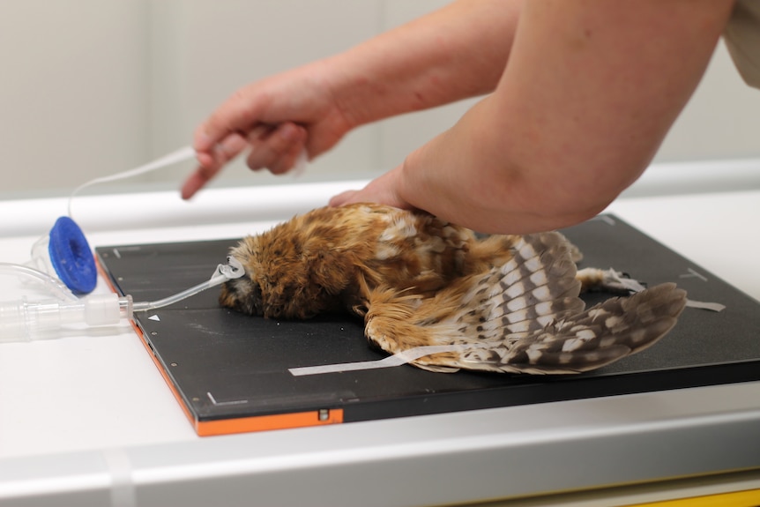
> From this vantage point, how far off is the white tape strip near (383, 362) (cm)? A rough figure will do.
106 cm.
